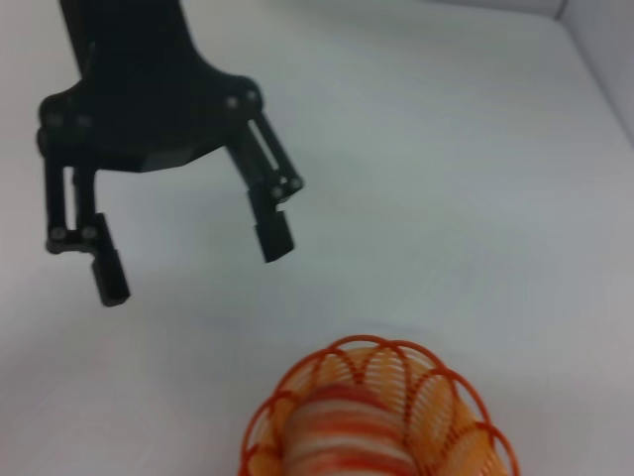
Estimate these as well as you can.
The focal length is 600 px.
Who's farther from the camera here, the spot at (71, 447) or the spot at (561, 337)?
The spot at (561, 337).

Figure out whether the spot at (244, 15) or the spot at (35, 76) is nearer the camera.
The spot at (35, 76).

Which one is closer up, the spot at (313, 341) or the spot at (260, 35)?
The spot at (313, 341).

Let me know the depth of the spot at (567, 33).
65.3 centimetres.

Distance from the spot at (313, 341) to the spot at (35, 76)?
32.3 centimetres.

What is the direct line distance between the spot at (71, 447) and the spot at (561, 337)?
29.7 centimetres.

